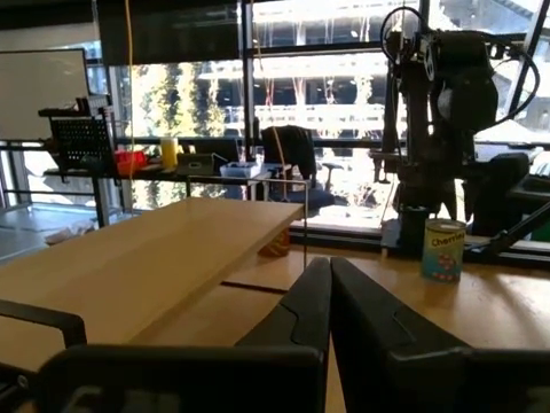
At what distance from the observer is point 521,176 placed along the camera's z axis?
105.7cm

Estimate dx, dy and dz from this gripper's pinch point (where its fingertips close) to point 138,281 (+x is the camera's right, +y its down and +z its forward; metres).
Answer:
(-0.124, 0.040, 0.190)

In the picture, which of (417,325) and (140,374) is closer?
(140,374)

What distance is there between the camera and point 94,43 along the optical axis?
3.347 m

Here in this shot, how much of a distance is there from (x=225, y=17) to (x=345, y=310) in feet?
11.186

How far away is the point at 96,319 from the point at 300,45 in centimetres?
307.0

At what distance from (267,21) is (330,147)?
1.134 metres

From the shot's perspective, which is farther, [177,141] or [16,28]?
[16,28]

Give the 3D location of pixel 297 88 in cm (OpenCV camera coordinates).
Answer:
(18.7, -96.4, 304.6)

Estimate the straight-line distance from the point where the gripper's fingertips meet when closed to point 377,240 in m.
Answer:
0.717

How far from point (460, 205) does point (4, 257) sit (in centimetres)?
307.3

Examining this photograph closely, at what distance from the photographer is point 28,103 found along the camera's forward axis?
3.293 metres

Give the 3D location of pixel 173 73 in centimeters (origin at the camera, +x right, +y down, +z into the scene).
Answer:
(-87.8, -115.2, 327.0)

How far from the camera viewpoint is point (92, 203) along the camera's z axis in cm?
349.9

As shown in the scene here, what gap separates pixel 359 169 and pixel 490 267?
7.893ft

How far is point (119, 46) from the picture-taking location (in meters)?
3.322

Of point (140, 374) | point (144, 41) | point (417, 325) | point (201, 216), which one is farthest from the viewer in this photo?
point (144, 41)

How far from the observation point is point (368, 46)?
2851mm

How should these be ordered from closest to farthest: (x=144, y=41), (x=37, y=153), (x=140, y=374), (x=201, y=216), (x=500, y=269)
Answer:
(x=140, y=374)
(x=201, y=216)
(x=500, y=269)
(x=144, y=41)
(x=37, y=153)

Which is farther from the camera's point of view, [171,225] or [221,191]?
[221,191]

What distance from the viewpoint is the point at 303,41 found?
2.963 metres

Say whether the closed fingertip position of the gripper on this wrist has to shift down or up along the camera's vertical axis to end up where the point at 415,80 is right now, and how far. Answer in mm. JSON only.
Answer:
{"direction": "up", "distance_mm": 261}

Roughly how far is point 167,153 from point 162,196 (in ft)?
2.711

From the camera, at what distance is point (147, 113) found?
339.7 cm

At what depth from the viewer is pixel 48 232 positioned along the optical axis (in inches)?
123.54

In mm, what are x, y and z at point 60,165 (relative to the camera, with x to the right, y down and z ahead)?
(-1259, -239, 2225)

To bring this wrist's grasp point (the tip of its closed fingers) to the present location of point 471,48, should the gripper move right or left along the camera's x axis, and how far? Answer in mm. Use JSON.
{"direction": "right", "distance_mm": 260}
